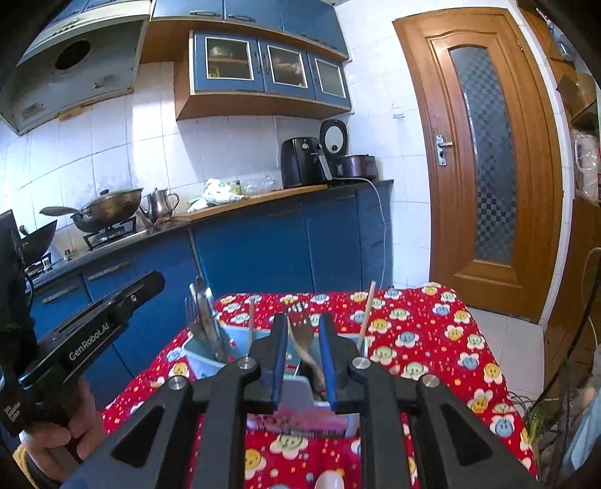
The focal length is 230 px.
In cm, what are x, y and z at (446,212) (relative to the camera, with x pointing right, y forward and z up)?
(84.9, 113.4, 28.3)

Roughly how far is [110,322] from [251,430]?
0.213m

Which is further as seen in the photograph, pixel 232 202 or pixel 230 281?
pixel 230 281

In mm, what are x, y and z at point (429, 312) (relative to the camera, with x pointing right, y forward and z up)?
(242, 378, -96)

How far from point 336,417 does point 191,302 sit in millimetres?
201

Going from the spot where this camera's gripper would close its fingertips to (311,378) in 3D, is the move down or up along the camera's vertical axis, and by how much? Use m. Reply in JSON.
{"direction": "down", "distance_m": 0.084}

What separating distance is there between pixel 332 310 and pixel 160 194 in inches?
36.33

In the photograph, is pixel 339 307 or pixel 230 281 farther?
pixel 230 281

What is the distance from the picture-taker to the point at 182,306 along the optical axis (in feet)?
2.170

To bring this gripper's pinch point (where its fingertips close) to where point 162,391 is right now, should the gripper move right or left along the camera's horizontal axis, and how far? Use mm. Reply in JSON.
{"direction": "left", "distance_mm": 48}

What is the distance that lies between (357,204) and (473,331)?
97.6 cm

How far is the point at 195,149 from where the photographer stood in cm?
103.2

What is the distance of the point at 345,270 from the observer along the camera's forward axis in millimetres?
1201

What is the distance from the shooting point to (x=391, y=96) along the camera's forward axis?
3.634 feet

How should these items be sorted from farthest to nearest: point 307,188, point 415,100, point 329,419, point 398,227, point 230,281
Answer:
point 398,227, point 415,100, point 307,188, point 230,281, point 329,419

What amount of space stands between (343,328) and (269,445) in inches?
9.38

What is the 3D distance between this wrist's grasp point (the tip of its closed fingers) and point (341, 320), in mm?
300

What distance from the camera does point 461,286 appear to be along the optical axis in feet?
3.858

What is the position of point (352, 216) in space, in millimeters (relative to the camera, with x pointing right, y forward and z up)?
(265, 1160, 233)

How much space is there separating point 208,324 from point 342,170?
4.248 feet

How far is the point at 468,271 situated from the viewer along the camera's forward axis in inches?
44.38

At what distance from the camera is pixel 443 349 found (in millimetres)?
282

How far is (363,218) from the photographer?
123.4 cm

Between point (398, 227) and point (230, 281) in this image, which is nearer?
point (230, 281)

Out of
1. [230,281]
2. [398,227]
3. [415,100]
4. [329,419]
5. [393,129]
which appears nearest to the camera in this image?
[329,419]

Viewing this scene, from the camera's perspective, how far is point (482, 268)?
104.9 cm

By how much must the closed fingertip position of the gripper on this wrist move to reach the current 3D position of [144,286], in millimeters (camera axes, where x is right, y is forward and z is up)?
(-123, 19, 17)
